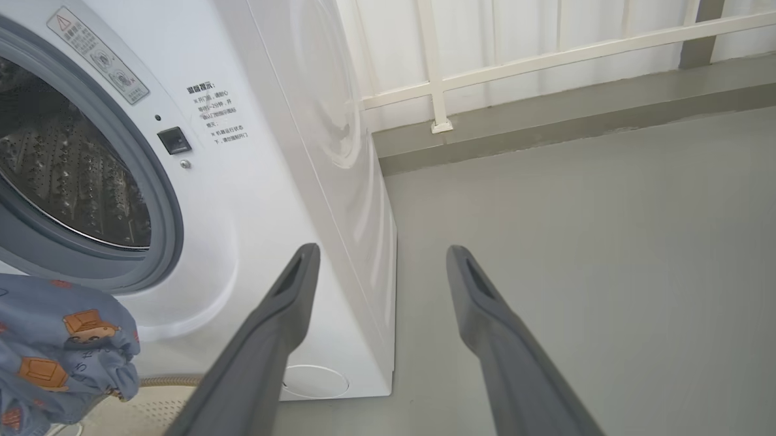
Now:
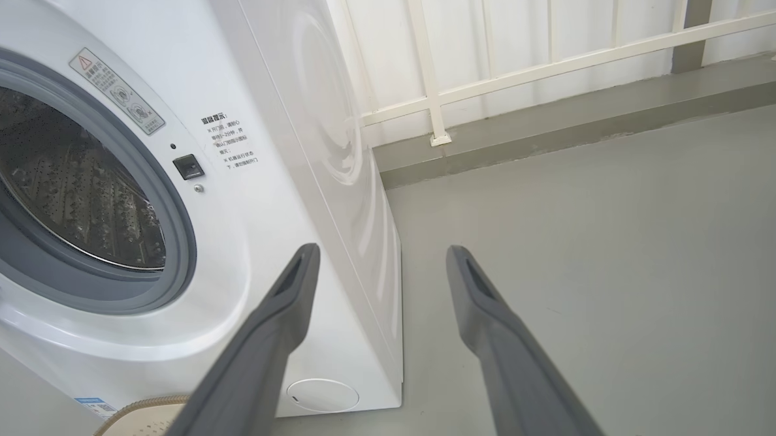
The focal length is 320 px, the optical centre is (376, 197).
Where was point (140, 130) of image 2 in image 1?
[122, 98]
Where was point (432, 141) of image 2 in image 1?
[433, 128]
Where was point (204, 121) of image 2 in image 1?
[190, 90]
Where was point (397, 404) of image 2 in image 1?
[387, 392]
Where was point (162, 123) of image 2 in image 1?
[146, 92]
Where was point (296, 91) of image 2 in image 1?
[292, 64]
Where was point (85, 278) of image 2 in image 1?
[70, 255]
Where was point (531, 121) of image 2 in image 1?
[535, 111]
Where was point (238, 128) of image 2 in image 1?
[226, 100]
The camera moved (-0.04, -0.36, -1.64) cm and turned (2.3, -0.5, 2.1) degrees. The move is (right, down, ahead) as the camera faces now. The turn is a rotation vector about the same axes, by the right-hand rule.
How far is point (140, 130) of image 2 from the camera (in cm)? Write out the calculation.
In image 1: (122, 98)
Lens distortion: too large to triangulate
Estimated depth ~ 27.8 cm
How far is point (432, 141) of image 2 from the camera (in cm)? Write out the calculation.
In image 1: (433, 128)
Lens distortion: small
With the camera's turn undone = (433, 128) rotated by (-2.3, 0.5, -2.1) degrees = (433, 139)
Shift in y = 139 - 141 = -2 px, too small to triangulate
Estimated depth ~ 105.8 cm
